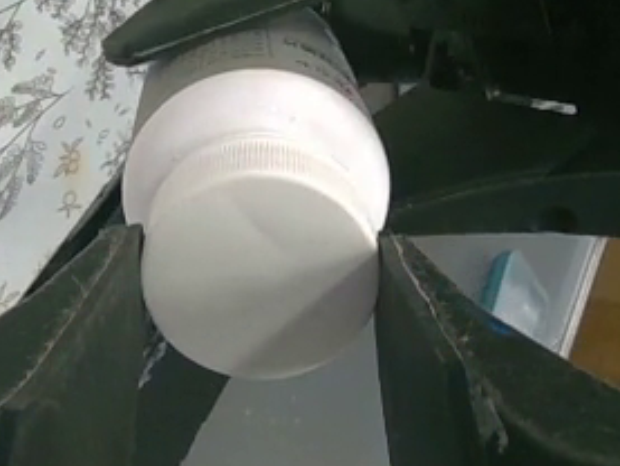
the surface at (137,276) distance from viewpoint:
137 mm
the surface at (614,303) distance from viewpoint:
2233 mm
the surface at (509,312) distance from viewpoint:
709 mm
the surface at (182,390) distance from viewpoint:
414 mm
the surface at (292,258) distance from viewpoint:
139 mm
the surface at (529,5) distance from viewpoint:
193 mm
